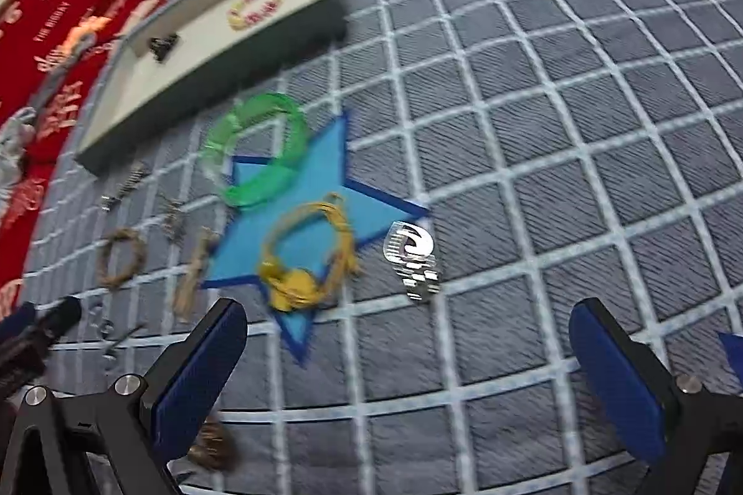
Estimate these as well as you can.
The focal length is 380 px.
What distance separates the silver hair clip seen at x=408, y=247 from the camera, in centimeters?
16.3 cm
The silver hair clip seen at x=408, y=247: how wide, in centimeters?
1.9 cm
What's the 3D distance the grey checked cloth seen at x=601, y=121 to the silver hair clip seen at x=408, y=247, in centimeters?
10.9 cm
